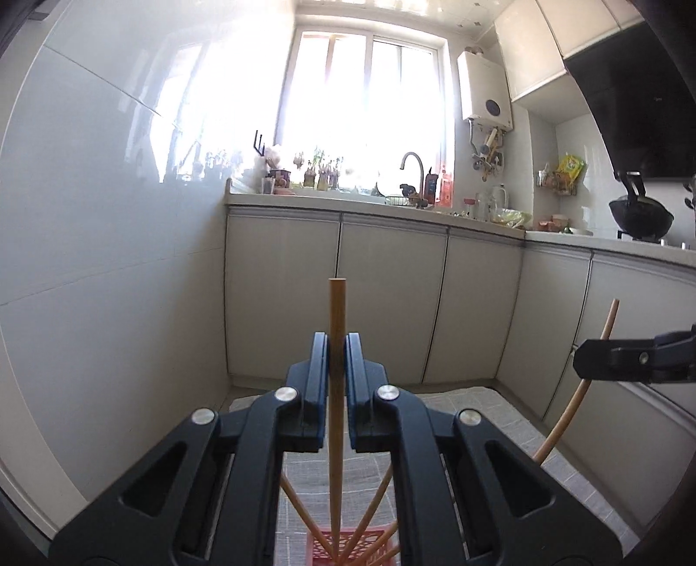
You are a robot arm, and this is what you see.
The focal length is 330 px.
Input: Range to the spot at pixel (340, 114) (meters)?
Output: Approximately 1.405 m
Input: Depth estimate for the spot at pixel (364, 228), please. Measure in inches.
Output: Approximately 34.6 in
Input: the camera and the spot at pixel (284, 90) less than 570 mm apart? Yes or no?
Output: No
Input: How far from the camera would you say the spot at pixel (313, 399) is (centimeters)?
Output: Approximately 7.1 cm
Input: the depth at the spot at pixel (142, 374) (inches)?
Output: Approximately 16.1 in
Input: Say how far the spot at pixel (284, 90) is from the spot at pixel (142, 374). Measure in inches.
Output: Approximately 63.0 in
